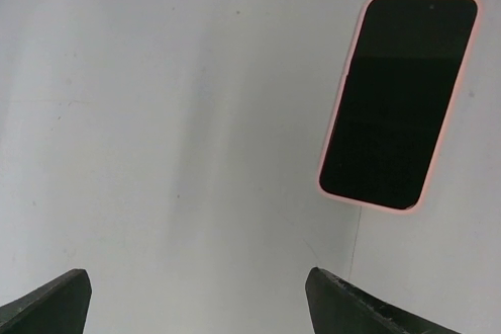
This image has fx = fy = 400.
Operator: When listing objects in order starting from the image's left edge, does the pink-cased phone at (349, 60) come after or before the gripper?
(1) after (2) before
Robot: (1) after
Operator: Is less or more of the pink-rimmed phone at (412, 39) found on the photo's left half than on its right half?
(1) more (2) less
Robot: (2) less
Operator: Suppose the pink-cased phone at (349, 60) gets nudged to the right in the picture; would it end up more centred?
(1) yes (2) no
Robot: (2) no
